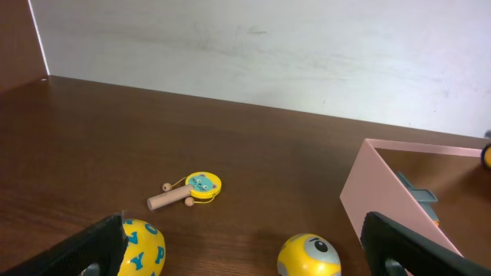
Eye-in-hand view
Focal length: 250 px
The wooden handle at (167, 198) is located 236 millimetres from the end effector's fingertips.
From where the picture was taken, the yellow one-eyed egg at (308, 257) is about 216 millimetres away.
The horizontal and vertical correction to target the yellow one-eyed egg at (308, 257) is 54 millimetres right and 115 millimetres down.
